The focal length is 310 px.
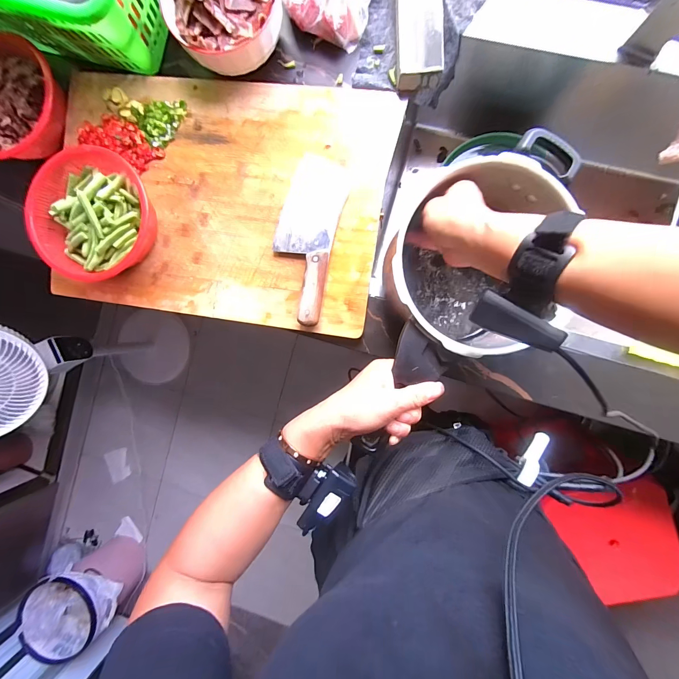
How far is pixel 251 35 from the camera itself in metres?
0.39

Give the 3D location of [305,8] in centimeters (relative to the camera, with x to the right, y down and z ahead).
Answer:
(-4.5, -44.1, 41.8)

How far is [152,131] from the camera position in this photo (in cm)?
44.9

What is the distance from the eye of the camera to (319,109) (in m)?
0.44

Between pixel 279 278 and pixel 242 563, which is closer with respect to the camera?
pixel 242 563

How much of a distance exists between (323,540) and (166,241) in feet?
1.58

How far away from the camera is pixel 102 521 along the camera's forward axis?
1.39 meters

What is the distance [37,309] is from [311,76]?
1.23 m

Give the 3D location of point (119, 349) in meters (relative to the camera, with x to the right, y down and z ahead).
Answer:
(-0.864, 0.041, 1.235)

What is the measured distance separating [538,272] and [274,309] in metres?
0.33

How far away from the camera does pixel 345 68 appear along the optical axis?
0.45m

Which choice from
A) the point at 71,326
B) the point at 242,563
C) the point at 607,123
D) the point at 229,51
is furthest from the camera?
the point at 71,326

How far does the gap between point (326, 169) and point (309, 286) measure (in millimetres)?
169

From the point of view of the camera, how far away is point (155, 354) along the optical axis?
1.27 meters

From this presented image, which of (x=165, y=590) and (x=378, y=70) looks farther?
(x=378, y=70)

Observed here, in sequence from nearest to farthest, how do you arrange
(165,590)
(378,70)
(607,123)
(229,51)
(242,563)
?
(165,590) → (242,563) → (229,51) → (378,70) → (607,123)

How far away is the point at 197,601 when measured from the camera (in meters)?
0.26

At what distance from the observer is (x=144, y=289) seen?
18.73 inches

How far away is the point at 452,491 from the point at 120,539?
5.450 feet

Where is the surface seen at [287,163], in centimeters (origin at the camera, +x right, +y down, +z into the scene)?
(-7.4, -25.0, 44.7)

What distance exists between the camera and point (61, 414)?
123.8cm

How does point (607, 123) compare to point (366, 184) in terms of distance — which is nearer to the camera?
point (366, 184)

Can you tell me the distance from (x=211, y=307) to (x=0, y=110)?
412mm
